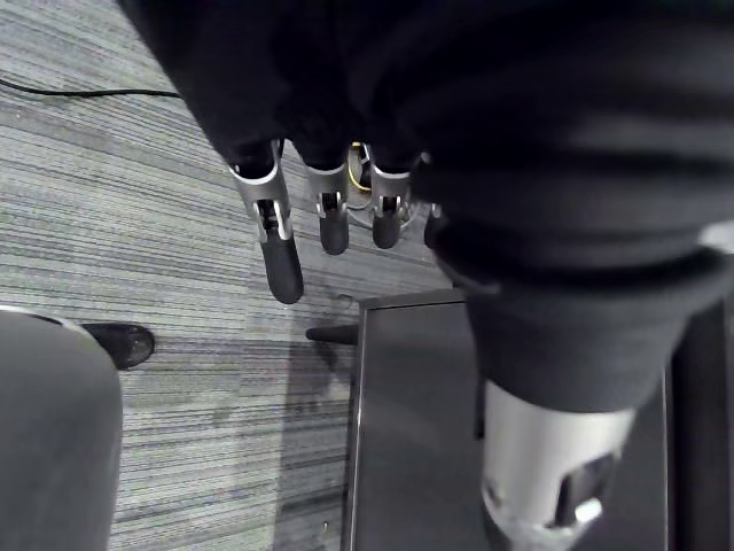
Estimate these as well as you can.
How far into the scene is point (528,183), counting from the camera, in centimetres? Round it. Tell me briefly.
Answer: Point (528,183) sits 6 centimetres from the camera.
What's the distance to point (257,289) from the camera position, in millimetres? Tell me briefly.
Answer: The estimated depth of point (257,289) from the camera is 641 millimetres.
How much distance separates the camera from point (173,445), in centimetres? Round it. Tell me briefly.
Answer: The range from the camera to point (173,445) is 56 centimetres.
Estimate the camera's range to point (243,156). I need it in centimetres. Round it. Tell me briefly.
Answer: From the lens, point (243,156) is about 10 centimetres away.
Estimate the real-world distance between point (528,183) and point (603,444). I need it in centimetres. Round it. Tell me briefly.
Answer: The actual distance between point (528,183) and point (603,444) is close to 7 centimetres.
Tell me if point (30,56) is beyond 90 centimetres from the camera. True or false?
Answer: false
